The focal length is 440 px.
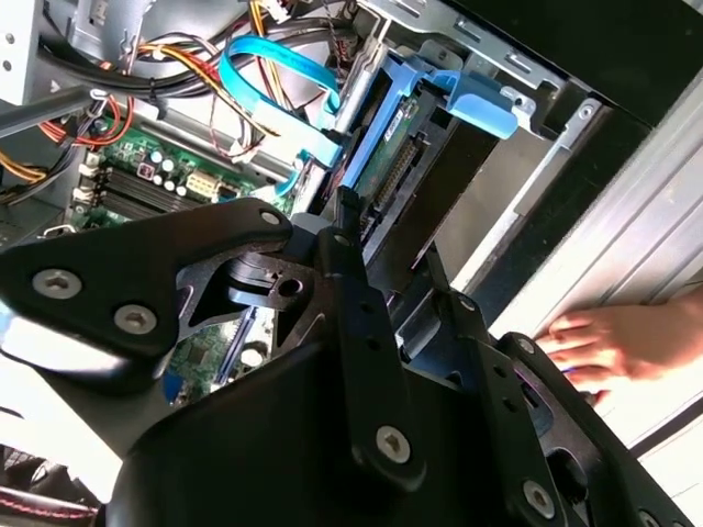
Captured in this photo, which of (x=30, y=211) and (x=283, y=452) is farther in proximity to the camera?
(x=30, y=211)

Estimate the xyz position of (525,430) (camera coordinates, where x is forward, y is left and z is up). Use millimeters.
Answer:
(81, -33, -32)

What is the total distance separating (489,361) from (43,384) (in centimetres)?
8.2

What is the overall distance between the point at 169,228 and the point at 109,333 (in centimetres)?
3.1

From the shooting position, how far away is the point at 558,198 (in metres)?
0.174

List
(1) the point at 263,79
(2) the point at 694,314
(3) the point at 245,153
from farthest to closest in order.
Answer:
(2) the point at 694,314 > (3) the point at 245,153 > (1) the point at 263,79

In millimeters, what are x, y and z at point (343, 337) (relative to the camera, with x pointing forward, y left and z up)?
(81, 1, -14)

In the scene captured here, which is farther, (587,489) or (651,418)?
(651,418)

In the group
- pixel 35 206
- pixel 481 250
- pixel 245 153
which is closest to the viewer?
pixel 481 250

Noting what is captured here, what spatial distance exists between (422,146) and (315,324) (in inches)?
2.70

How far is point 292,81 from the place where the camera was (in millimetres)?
301

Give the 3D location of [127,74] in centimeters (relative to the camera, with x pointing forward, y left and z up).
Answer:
(25.1, 13.0, 11.0)

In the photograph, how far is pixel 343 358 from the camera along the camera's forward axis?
2.98 inches

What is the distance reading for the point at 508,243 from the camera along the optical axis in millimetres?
186

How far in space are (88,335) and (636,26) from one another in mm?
180

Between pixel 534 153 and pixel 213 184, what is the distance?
223 mm

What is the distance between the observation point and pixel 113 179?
0.320 m

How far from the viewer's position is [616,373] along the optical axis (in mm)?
382

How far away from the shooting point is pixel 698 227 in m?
0.376

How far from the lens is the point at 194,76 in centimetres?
26.1

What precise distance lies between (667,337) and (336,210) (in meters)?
0.400

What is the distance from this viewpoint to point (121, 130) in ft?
0.965

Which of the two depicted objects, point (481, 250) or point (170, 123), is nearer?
point (481, 250)
